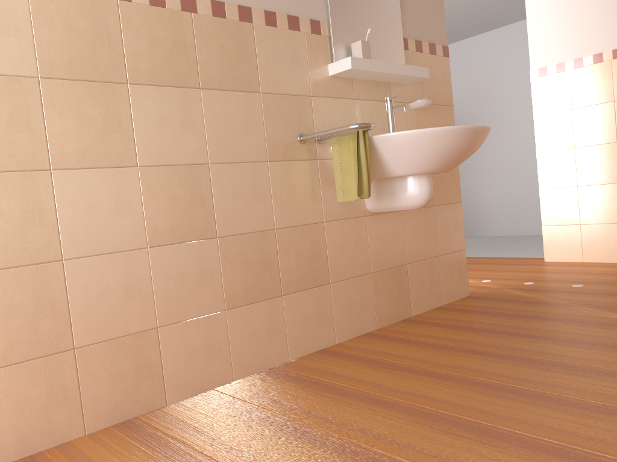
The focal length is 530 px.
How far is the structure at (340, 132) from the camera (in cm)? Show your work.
Endpoints: (299, 140), (374, 126)
Physical size ≈ 30.3 cm
Size in pixels = √((374 − 299)² + (140 − 126)²) = 76 px
Distance = focal length × physical size / size in pixels = 530 × 30.3 / 76 = 211.3 cm
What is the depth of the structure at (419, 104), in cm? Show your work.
Endpoints: (410, 107), (431, 100)
Physical size ≈ 10.8 cm
Size in pixels = √((431 − 410)² + (107 − 100)²) = 22 px
Distance = focal length × physical size / size in pixels = 530 × 10.8 / 22 = 260.2 cm
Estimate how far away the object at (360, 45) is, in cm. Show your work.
Endpoints: (369, 28), (369, 59)
Physical size ≈ 13.5 cm
Size in pixels = 59 − 28 = 31 px
Distance = focal length × physical size / size in pixels = 530 × 13.5 / 31 = 230.8 cm
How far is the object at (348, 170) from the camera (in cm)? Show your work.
Endpoints: (349, 134), (352, 201)
Physical size ≈ 27.3 cm
Size in pixels = √((352 − 349)² + (201 − 134)²) = 67 px
Distance = focal length × physical size / size in pixels = 530 × 27.3 / 67 = 216.0 cm
